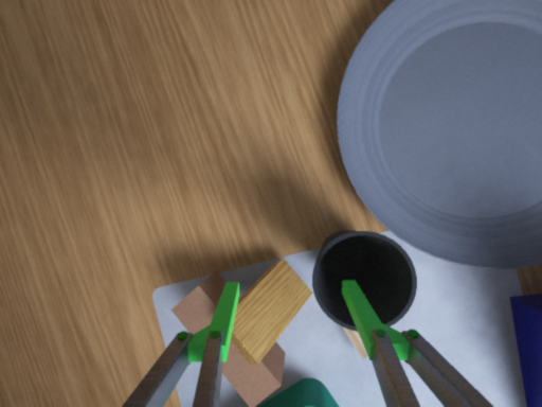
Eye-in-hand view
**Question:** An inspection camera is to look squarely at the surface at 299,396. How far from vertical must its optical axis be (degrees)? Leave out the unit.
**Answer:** 90

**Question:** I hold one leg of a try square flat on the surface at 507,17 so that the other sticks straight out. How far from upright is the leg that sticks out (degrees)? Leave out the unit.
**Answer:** 22

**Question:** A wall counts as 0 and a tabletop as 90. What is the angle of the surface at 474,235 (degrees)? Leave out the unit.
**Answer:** 66

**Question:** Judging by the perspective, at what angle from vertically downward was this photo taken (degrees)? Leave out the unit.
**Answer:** 7

